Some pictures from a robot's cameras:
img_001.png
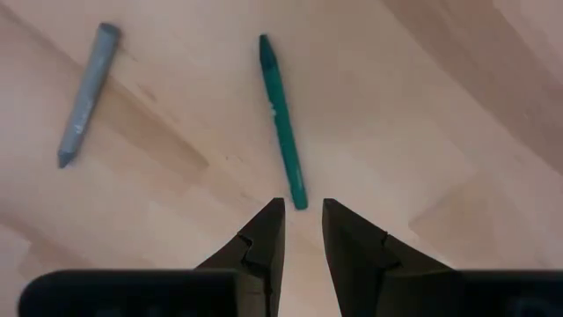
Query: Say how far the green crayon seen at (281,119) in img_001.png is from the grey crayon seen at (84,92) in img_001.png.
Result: 102 millimeters.
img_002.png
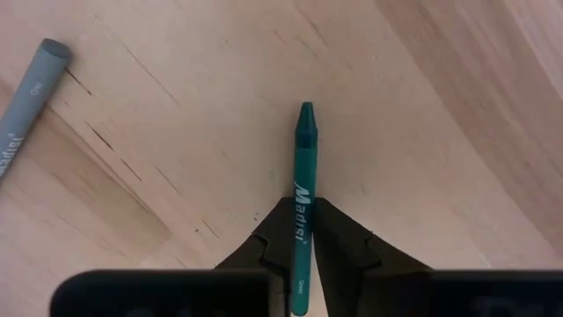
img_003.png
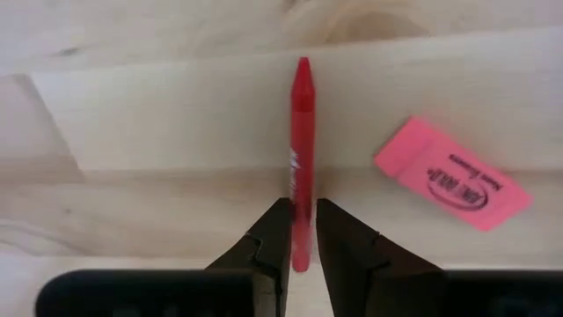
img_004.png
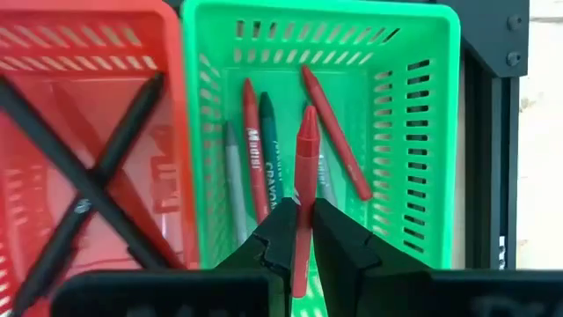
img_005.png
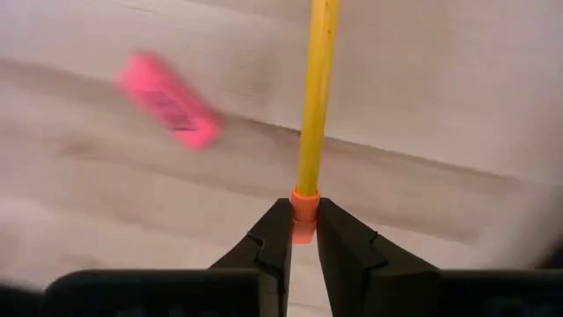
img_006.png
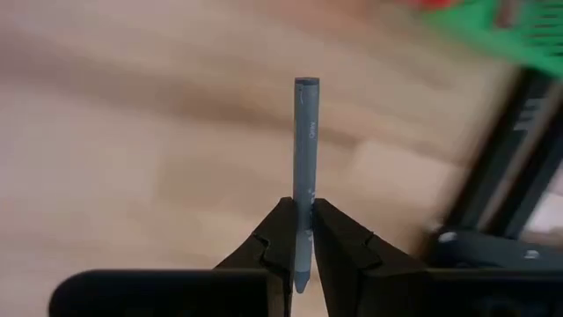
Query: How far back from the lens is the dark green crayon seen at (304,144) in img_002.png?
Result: 93 millimeters.
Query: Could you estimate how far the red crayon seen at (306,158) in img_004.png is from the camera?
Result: 96 millimeters.
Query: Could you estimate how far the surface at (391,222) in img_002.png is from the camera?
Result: 106 millimeters.
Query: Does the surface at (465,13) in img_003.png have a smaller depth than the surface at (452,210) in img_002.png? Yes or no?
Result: Yes.
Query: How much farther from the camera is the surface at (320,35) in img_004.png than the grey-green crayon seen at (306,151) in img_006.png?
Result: 37 millimeters.
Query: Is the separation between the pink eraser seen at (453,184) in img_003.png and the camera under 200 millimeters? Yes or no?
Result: Yes.
